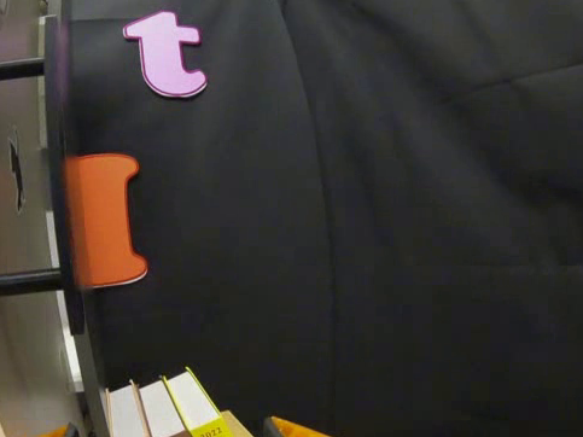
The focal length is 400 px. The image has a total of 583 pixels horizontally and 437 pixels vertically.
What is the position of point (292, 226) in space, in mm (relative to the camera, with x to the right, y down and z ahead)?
(4, 22, 979)

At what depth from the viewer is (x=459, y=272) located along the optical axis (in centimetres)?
78.3

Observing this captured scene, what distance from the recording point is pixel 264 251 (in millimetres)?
935

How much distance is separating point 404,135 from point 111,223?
2.373 feet

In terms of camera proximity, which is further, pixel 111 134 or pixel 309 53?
pixel 309 53

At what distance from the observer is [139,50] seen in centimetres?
87.5

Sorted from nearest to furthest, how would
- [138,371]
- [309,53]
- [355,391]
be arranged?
[138,371] → [355,391] → [309,53]

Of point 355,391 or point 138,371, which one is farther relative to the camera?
point 355,391

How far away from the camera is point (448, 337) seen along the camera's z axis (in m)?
0.783

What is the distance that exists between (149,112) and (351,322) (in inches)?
30.52

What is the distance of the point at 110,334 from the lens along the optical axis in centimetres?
75.5

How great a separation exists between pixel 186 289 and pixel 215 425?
1.668 feet

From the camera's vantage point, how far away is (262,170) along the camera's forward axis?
3.202 ft

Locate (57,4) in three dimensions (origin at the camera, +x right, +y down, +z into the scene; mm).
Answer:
(-229, -283, 310)

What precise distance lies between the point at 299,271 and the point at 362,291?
0.560ft

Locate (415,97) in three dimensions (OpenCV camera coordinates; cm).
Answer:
(31.8, -32.3, 86.3)

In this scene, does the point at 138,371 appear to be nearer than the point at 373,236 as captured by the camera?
Yes

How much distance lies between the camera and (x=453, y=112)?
0.798 m

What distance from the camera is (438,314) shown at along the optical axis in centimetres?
80.8

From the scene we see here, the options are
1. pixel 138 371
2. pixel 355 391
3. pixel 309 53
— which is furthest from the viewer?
pixel 309 53

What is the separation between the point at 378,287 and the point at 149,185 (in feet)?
2.003

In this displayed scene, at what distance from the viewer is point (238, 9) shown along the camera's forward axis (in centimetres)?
105.5

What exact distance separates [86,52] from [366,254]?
908 mm
